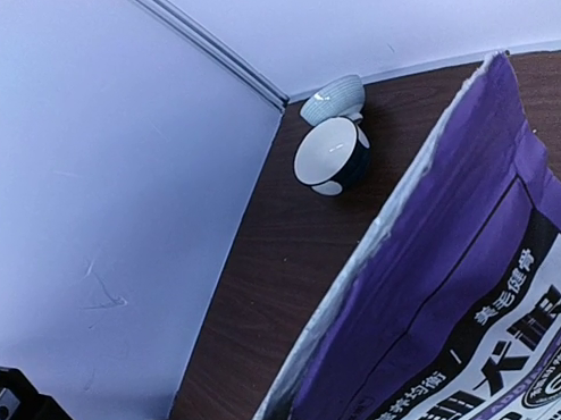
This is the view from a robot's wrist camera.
Q: Could you estimate how far the spot at (346, 100) is from the camera? (in centimetres) Number only.
A: 55.3
Q: Estimate, in the real 3D scene, the distance from the spot at (173, 108) to the spot at (363, 191). (in centimetres) Number only.
A: 37.8
Q: What depth does the camera see the spot at (327, 6) at? (in centimetres) Number only.
A: 54.4
Q: Depth reading at the spot at (28, 364)? (in centimetres) Number only.
A: 50.0
Q: Depth of the spot at (173, 108) from the viewer? (in centimetres) Number only.
A: 67.2
